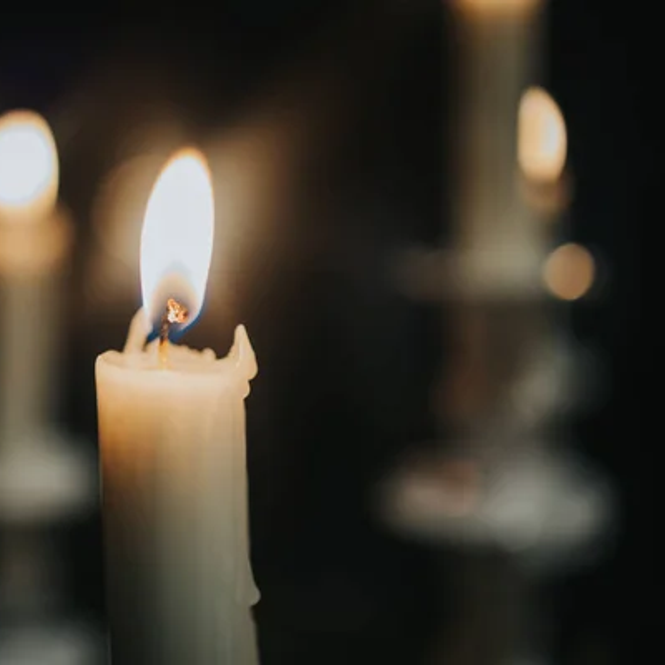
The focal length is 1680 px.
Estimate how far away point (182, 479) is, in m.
0.203
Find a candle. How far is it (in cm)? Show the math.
Pixel: (17, 278)
Edges: (14, 454), (17, 112)
Apparent span = sqrt((17 - 14)**2 + (454 - 112)**2) = 342 px
True span ~ 8.5 cm
Distance from the camera = focal length * true span / apparent span = 1680 * 8.5 / 342 = 41.8 cm
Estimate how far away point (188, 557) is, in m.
0.204
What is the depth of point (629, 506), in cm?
51.4
